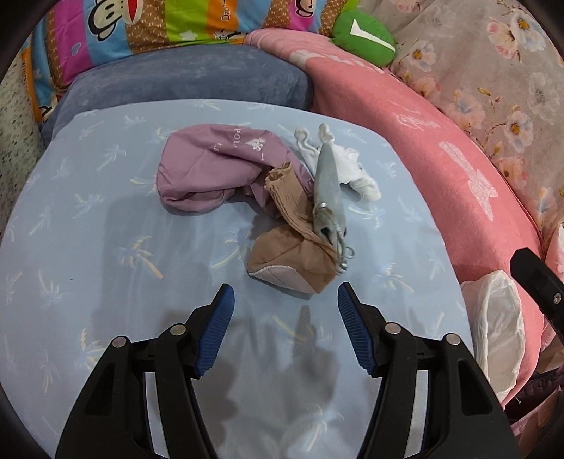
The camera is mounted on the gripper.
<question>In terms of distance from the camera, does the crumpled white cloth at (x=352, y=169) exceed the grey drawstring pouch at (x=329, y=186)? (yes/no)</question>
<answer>Yes.</answer>
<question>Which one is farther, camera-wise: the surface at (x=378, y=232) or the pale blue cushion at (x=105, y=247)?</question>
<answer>The surface at (x=378, y=232), by depth.</answer>
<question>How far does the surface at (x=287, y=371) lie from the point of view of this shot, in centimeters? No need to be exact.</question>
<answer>Roughly 14 cm.</answer>
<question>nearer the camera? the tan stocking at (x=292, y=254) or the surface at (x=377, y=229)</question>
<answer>The nearer one is the tan stocking at (x=292, y=254).</answer>
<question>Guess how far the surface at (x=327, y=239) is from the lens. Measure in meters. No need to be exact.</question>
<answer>Maybe 0.15 m.</answer>
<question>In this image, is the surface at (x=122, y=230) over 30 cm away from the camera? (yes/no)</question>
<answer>No.</answer>
